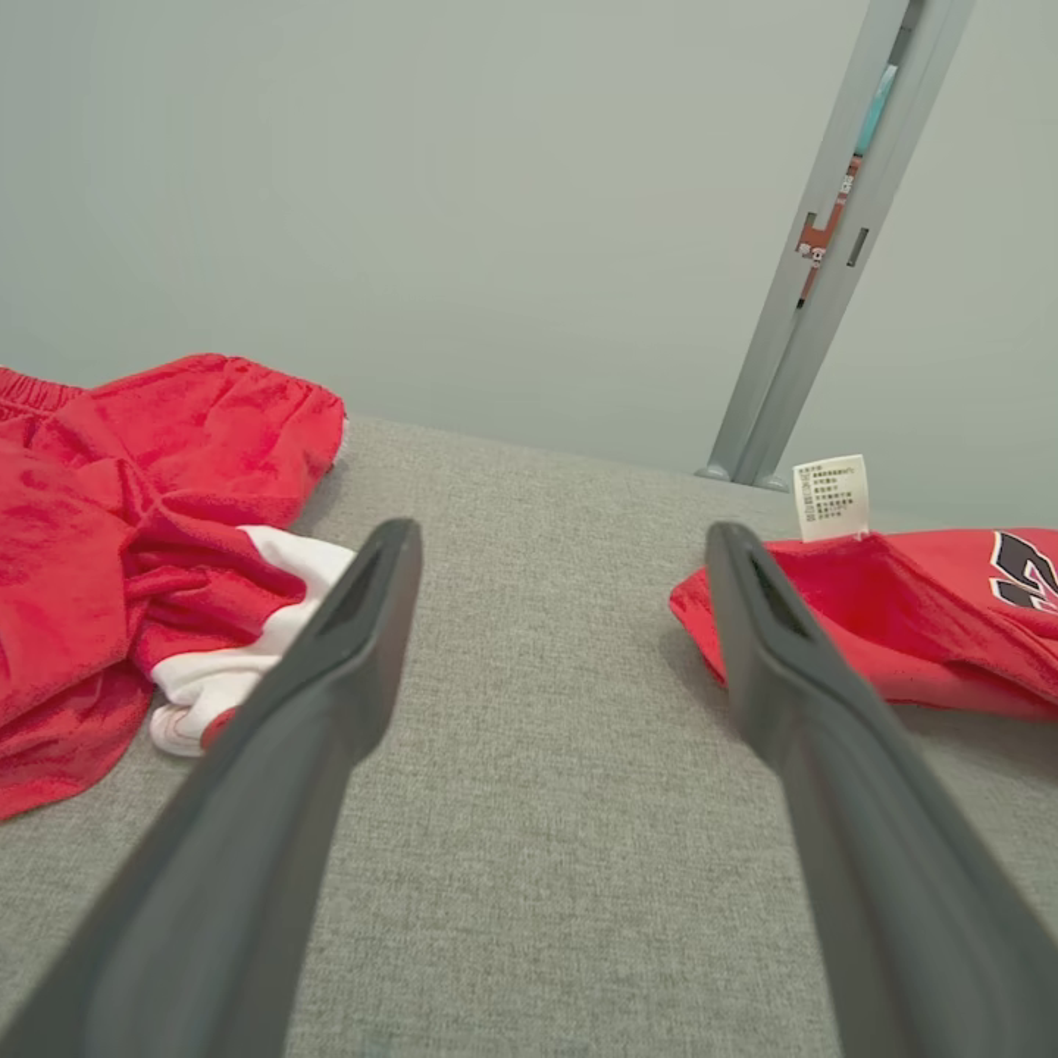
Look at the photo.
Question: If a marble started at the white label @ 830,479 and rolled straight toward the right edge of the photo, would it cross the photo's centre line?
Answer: no

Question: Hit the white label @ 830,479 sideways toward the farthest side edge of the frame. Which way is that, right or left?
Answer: left

